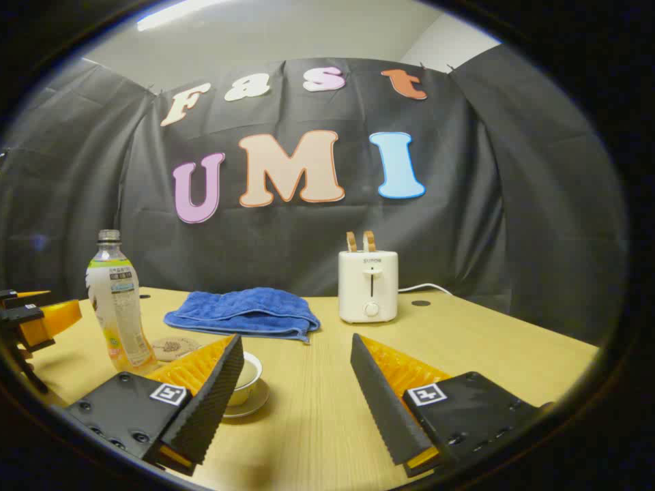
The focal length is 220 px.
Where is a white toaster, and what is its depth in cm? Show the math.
Pixel: (368, 286)
Endpoints: (338, 286), (398, 286)
Span in pixels = 398 - 338 = 60 px
Actual span: about 12.5 cm
Depth = focal length * actual span / span in pixels = 220 * 12.5 / 60 = 45.8 cm
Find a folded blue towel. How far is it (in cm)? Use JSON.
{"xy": [244, 312], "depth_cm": 41.7}
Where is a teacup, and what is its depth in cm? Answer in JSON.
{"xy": [249, 376], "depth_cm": 16.9}
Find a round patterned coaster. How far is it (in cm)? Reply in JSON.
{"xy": [174, 346], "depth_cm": 28.3}
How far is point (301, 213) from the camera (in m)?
0.768
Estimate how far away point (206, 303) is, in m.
0.496
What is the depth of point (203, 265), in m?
0.838
